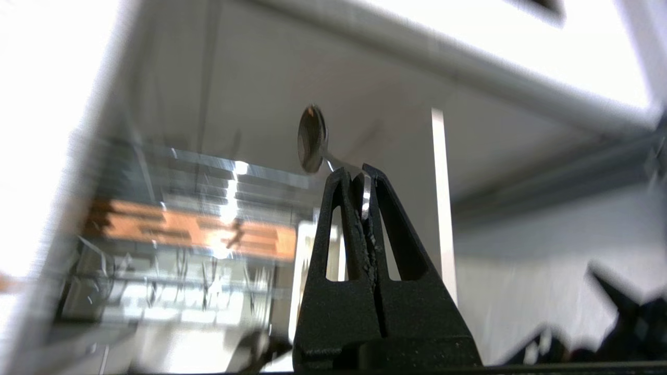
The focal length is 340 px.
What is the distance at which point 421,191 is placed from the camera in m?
0.376
